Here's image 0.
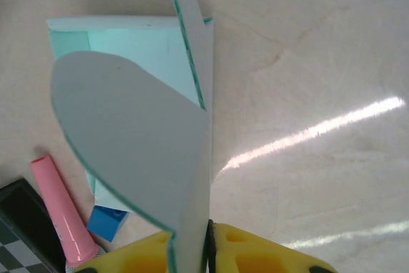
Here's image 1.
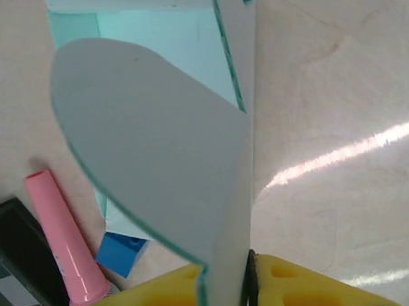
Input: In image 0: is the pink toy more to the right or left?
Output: Left
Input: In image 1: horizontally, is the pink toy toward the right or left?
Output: Left
